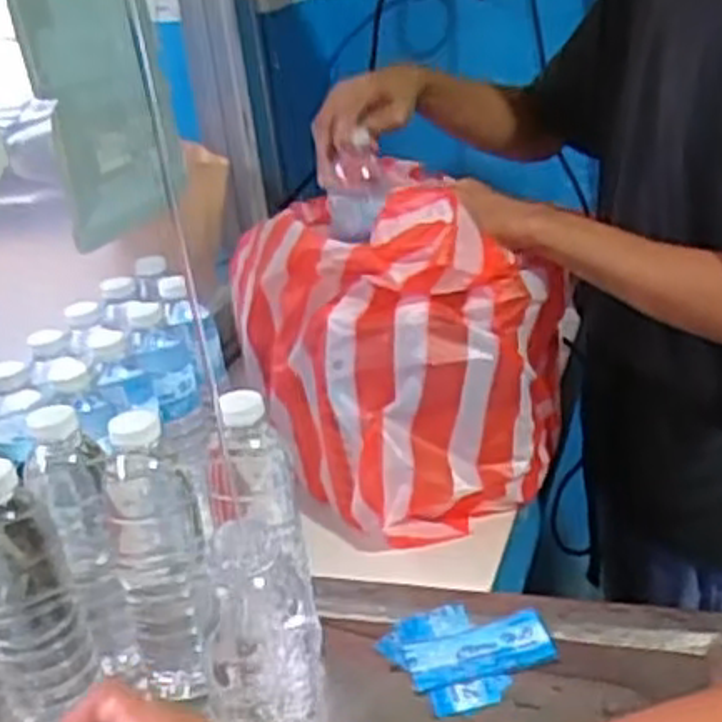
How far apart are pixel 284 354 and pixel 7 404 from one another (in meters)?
0.239

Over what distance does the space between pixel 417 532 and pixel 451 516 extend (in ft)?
0.113

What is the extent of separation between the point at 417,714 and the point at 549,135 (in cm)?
65.6

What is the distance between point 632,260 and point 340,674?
39.0 centimetres

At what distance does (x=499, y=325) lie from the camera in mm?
869

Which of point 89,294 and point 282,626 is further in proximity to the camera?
point 89,294

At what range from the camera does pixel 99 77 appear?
1.025m

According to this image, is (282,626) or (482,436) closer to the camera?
(282,626)

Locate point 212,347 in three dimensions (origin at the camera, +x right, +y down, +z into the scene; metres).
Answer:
(-0.146, -0.013, 1.031)

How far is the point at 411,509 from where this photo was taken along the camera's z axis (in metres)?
0.905

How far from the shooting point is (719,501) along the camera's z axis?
0.951 meters

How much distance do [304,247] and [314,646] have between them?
404mm

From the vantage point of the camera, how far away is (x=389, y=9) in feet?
4.933

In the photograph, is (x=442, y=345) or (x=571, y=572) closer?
(x=442, y=345)

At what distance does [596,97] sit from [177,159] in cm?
50.9

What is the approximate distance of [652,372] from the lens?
0.966 metres

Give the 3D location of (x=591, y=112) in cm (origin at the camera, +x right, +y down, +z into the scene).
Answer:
(24.4, -26.3, 108.6)

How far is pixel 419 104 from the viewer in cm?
102.6

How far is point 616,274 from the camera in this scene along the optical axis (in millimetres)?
829

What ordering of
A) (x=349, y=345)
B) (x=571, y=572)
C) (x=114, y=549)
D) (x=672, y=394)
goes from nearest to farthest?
(x=114, y=549) < (x=349, y=345) < (x=672, y=394) < (x=571, y=572)

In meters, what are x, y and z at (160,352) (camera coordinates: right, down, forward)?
(-0.183, -0.008, 0.957)

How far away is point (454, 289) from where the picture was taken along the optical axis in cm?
85.2

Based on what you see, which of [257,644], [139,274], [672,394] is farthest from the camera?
[139,274]
